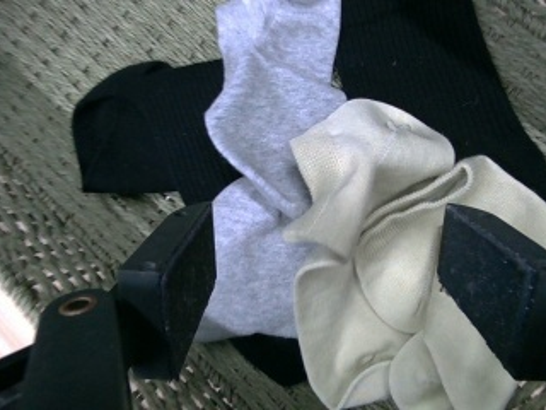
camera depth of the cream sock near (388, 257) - 17.2 centimeters
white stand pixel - no white stand visible
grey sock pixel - (267, 128)
